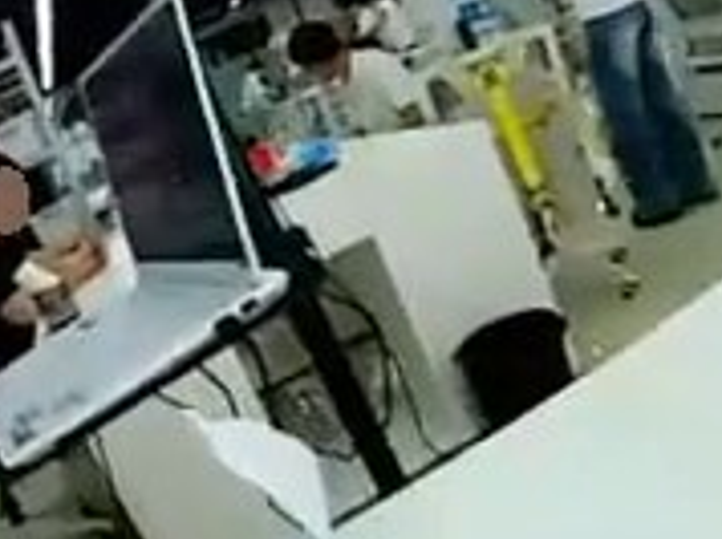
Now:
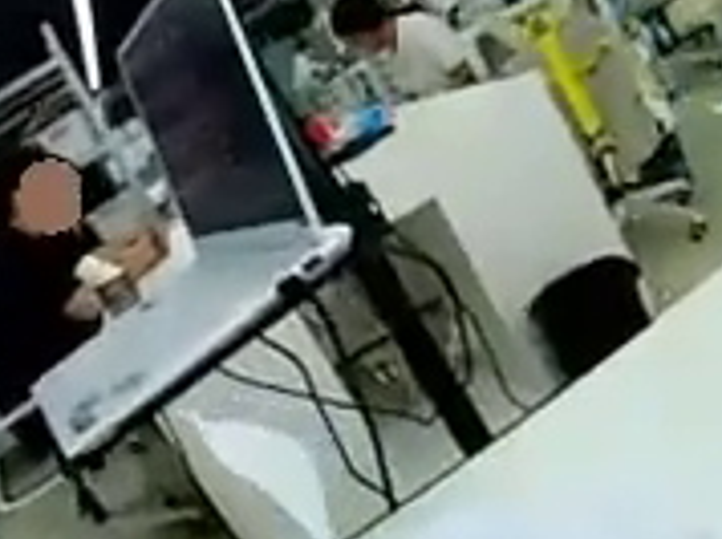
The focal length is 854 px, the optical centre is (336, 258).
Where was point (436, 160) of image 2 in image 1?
[377, 197]
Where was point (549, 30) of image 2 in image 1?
[500, 82]
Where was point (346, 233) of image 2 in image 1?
[283, 278]
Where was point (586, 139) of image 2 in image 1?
[526, 192]
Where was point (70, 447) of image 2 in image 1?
[10, 456]
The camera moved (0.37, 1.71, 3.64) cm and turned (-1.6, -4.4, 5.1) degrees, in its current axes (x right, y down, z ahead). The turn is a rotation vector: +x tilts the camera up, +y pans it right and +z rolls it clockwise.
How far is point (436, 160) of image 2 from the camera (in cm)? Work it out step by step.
Same point in image 1: (377, 197)
Lens distortion: small
Without the rotation = (377, 197) rotated by (1.6, 4.4, -5.1) degrees = (436, 166)
Shift in y = 166 - 160 = 6 px, too small to triangulate
Estimated depth ≈ 200.1 cm
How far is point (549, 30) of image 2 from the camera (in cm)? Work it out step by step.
Same point in image 1: (500, 82)
Lens distortion: too large to triangulate
Estimated depth ≈ 216.8 cm
